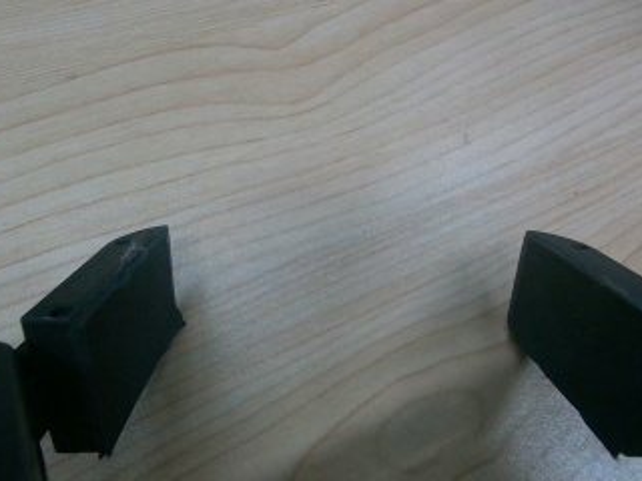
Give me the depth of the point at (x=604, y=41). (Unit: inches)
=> It's about 5.8 in away.
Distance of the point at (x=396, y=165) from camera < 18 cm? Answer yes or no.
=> Yes.
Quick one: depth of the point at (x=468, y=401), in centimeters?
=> It's 9.5 cm away.
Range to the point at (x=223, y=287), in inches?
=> Estimated at 4.1 in.
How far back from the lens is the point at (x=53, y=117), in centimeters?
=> About 12.3 cm.
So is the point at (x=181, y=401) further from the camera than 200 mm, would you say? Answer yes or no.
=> No.
